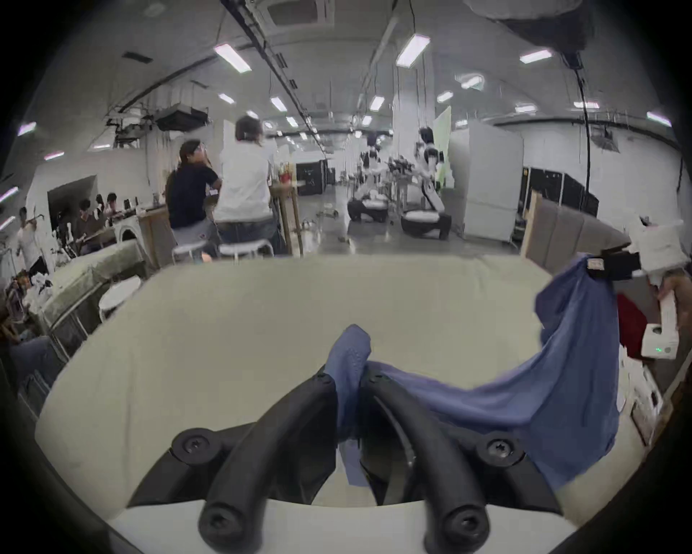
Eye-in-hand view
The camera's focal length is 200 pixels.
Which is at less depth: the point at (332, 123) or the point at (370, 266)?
It's the point at (370, 266).
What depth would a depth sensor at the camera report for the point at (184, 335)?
I'd say 0.41 m.
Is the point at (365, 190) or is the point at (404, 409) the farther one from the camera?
The more distant is the point at (365, 190).
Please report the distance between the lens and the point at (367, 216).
Close to 3.39 m.
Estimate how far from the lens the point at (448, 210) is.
That's 3.14 m.
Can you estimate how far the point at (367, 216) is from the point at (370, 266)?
They're about 2.82 m apart.
